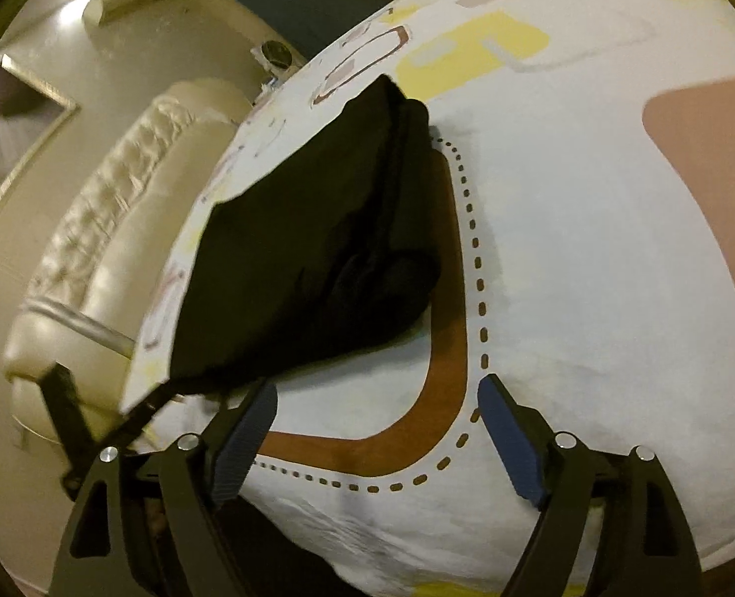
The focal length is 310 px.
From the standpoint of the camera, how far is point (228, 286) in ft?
0.747

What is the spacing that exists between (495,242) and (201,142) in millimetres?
1573

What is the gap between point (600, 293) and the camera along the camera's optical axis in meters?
0.094

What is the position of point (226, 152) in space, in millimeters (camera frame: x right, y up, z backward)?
(-681, 693, -1237)

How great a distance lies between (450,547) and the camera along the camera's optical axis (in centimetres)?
8.9

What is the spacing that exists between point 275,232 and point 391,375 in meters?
0.124

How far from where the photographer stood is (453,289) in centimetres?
14.3

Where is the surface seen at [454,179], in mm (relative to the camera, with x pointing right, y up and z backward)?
(53, 73, -173)

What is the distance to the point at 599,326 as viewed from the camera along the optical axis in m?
0.090

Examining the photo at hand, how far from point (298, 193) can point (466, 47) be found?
0.881 feet

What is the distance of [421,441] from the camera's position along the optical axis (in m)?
0.120

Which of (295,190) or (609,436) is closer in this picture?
(609,436)

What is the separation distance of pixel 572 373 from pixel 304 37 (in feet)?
10.247

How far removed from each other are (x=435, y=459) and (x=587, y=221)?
122 mm

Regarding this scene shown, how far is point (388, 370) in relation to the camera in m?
0.149

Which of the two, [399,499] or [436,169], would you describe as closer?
[399,499]

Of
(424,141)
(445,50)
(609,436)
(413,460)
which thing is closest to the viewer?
(609,436)

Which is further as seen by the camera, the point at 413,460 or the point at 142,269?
the point at 142,269

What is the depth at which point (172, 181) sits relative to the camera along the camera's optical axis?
1072 mm

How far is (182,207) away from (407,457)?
4.349 feet

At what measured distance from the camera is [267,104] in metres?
1.165

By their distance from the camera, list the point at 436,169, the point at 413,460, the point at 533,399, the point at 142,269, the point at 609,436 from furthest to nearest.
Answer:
the point at 142,269 > the point at 436,169 > the point at 413,460 > the point at 533,399 > the point at 609,436

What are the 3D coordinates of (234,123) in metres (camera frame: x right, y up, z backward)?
(-0.735, 0.953, -1.366)
